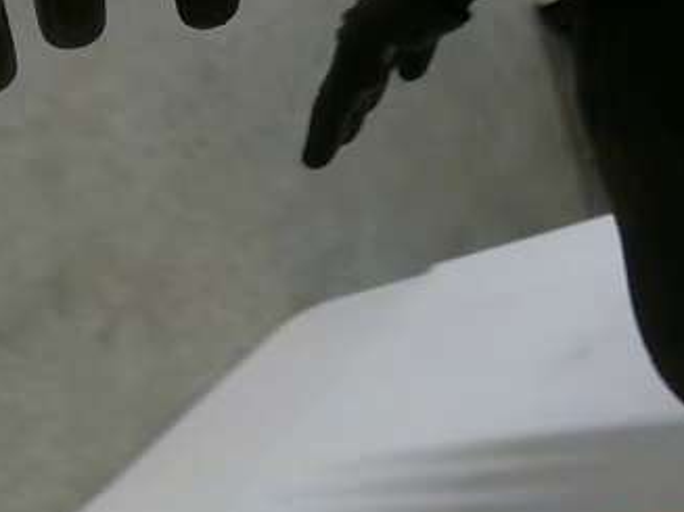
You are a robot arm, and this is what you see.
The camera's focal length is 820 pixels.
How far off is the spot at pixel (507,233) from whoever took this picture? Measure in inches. 53.0
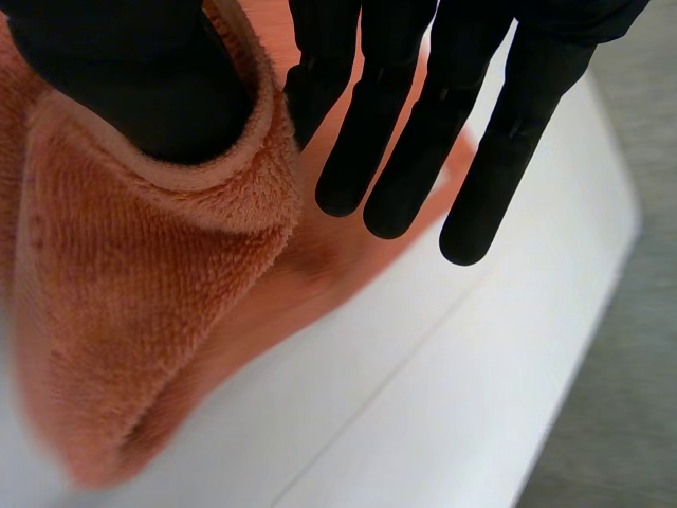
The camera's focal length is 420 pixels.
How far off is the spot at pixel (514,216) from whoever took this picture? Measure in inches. 13.0
